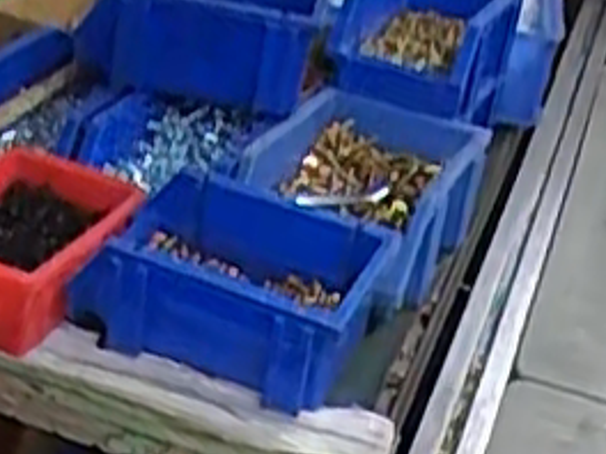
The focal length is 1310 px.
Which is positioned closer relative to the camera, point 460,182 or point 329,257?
point 329,257

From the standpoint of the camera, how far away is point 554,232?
1.020 meters

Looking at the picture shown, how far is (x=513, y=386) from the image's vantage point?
0.821m

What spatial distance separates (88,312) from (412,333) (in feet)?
0.635

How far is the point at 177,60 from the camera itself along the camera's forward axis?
2.906 ft

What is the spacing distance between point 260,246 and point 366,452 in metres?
0.153

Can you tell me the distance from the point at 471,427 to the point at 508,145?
1.044ft

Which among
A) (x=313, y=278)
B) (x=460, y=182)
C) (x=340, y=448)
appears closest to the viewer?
(x=340, y=448)

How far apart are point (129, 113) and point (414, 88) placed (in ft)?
0.644

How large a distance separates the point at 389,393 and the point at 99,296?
0.172m

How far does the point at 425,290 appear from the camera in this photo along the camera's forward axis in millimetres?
838

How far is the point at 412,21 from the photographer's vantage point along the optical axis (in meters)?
1.020

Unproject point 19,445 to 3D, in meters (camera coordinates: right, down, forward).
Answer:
(-0.241, 0.187, 1.103)

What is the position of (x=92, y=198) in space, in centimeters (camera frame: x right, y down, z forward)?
(-12.9, -1.8, 80.1)

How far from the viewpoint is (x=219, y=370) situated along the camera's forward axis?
0.735m

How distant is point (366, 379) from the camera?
764 mm

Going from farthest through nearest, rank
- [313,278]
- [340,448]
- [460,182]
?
[460,182] → [313,278] → [340,448]

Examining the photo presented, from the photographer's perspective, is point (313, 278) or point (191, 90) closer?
point (313, 278)

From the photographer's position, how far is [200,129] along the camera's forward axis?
2.945 ft

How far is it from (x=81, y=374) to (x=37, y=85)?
0.277 m

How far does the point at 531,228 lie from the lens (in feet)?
3.398

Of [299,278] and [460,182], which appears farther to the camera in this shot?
[460,182]

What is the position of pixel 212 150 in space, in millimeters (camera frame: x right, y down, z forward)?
(-60, -51, 872)
